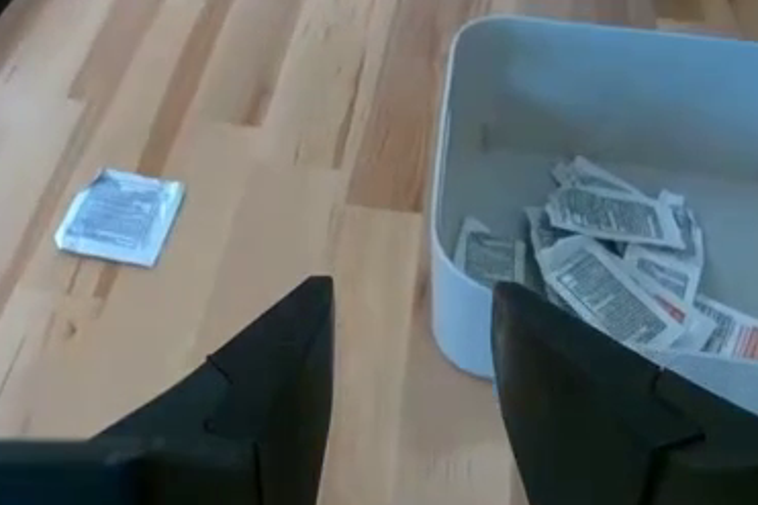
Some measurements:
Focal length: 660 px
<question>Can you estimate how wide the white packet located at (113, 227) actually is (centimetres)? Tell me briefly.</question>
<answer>Approximately 5.2 centimeters.</answer>
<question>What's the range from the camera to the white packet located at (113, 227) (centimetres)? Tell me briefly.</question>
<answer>Estimated at 31.8 centimeters.</answer>
